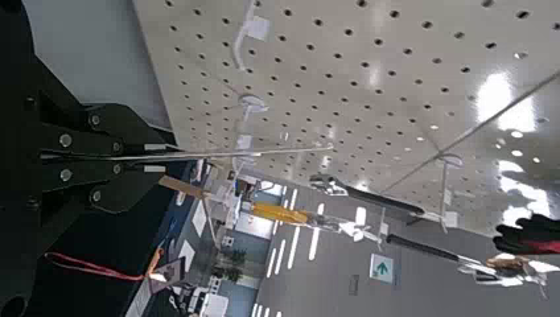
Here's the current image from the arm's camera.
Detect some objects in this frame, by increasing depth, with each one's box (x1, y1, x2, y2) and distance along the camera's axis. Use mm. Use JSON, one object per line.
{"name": "black red glove", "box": [493, 214, 560, 255], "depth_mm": 350}
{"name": "white plastic hook", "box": [437, 153, 462, 234], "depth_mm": 391}

